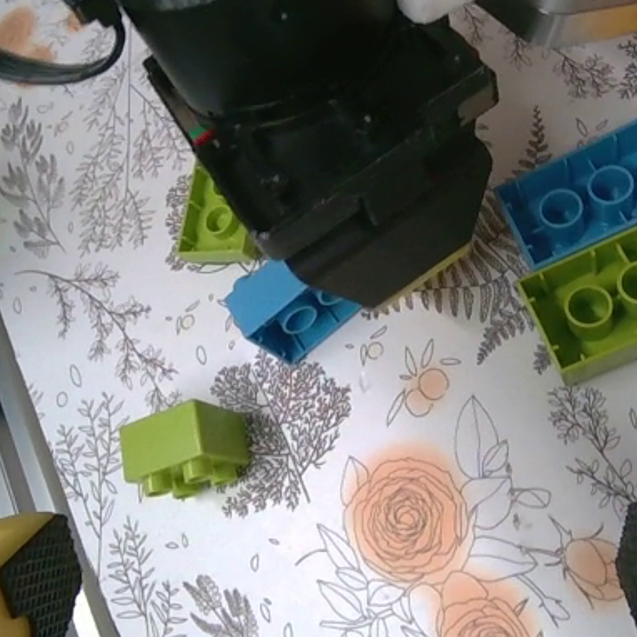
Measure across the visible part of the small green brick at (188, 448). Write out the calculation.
Physical size ≈ 4.3 cm
Opposite edges: (124, 471), (244, 429)
Apparent size = √((244 − 124)² + (471 − 429)²) = 127 px
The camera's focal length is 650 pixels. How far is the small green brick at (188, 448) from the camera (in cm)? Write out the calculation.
Depth = focal length × physical size ÷ apparent size = 650 × 4.3 ÷ 127 = 22.0 cm
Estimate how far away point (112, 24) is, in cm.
13.1
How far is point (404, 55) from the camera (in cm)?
14.3
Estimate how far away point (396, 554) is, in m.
0.20
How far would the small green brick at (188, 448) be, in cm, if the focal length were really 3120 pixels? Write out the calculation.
Depth = focal length × physical size ÷ apparent size = 3120 × 4.3 ÷ 127 = 105.6 cm
